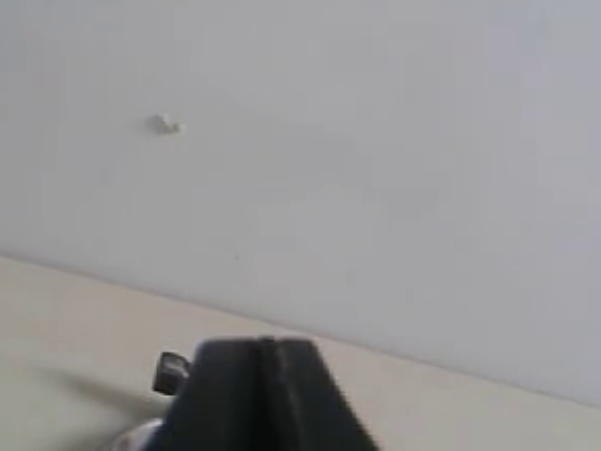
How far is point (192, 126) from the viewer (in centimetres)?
67.7

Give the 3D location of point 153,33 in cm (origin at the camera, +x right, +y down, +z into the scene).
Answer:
(-9.5, -12.3, 64.2)

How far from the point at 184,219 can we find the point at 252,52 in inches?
5.09

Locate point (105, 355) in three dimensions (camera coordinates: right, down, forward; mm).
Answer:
(-119, 79, 623)

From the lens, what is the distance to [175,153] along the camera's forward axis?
0.68m

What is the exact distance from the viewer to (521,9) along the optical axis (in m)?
0.69

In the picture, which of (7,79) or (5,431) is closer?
(5,431)

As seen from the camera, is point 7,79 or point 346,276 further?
point 346,276

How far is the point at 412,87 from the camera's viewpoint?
0.70m

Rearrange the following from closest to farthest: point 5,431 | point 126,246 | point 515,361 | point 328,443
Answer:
1. point 328,443
2. point 5,431
3. point 126,246
4. point 515,361

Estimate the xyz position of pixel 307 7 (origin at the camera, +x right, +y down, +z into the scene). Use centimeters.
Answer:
(0.5, -14.3, 65.6)

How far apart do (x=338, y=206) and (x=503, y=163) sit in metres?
0.12

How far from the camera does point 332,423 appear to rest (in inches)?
3.78

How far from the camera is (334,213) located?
0.73m

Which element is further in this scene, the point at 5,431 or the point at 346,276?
the point at 346,276

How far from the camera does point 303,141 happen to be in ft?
2.30

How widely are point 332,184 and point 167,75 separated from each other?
0.14 metres

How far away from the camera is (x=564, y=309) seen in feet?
2.67

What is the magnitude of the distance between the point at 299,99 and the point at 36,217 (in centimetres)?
19.6

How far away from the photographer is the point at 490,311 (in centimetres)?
80.0

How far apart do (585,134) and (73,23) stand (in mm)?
375

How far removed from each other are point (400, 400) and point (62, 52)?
33.8cm

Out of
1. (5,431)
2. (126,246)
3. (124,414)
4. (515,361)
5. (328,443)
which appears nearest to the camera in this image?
(328,443)
